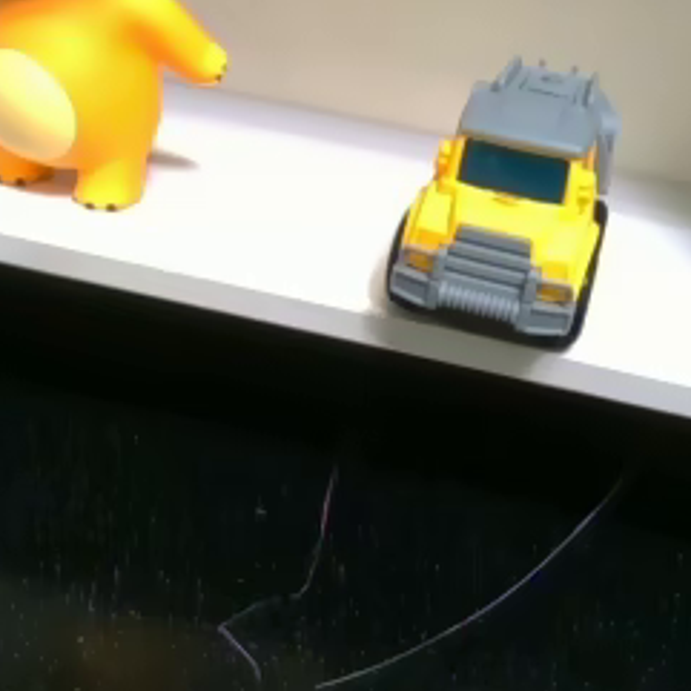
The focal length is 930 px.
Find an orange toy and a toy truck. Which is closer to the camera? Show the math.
Orange toy: at (78, 18), depth: about 30.4 cm
Toy truck: at (491, 265), depth: about 26.3 cm
Depths: 26.3 < 30.4
Closer: toy truck
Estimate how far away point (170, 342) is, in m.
0.46
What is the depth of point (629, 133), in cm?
43.6
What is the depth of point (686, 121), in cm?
42.8
